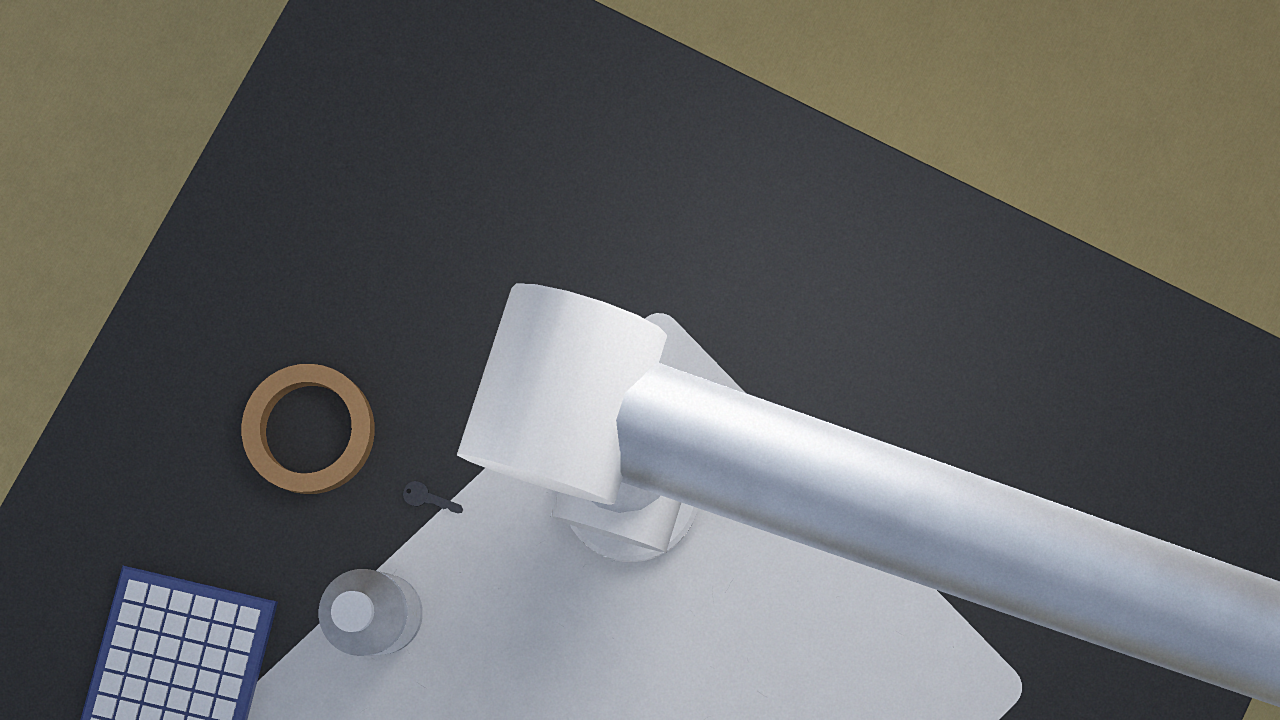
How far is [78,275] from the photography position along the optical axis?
2.141 meters

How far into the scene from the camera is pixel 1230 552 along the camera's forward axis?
1.467 m

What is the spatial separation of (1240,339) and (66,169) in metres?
1.392

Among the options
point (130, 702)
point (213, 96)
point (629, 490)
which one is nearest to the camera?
point (629, 490)

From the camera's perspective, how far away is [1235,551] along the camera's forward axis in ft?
4.812

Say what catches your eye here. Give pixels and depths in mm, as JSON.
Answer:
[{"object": "bottle", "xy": [370, 613], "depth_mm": 1310}]

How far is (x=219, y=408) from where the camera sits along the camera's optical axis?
4.891 feet

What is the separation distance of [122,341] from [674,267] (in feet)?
1.543

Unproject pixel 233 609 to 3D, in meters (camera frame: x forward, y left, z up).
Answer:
(1.448, 0.331, -0.203)

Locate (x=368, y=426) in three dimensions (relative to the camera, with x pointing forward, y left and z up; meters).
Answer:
(1.463, 0.224, -0.055)

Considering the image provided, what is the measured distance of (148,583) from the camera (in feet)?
4.773

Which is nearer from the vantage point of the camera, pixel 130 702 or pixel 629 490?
pixel 629 490

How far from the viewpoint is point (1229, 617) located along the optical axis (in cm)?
95.5

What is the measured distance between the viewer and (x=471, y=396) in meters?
1.491

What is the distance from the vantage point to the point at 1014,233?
150.9 centimetres

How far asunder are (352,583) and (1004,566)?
1.899 ft

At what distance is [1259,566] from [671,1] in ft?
3.473

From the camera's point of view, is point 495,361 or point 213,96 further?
point 213,96
